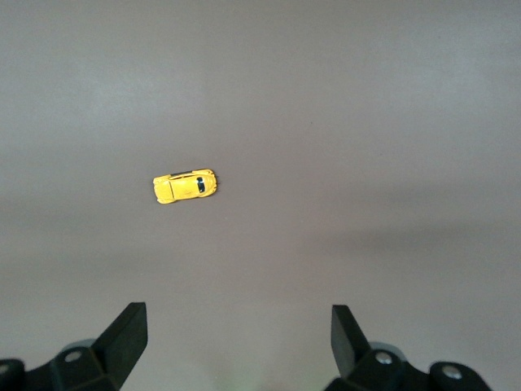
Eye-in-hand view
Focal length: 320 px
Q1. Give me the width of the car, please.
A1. ~4.6 cm

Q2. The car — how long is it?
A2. ~10.7 cm

